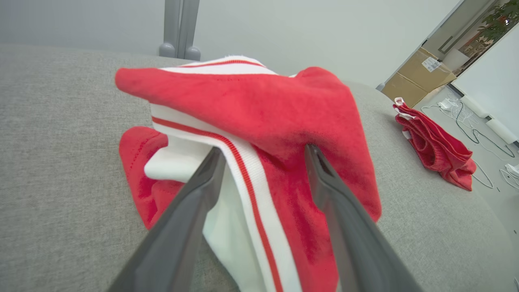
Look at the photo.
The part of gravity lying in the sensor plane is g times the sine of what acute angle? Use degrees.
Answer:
45
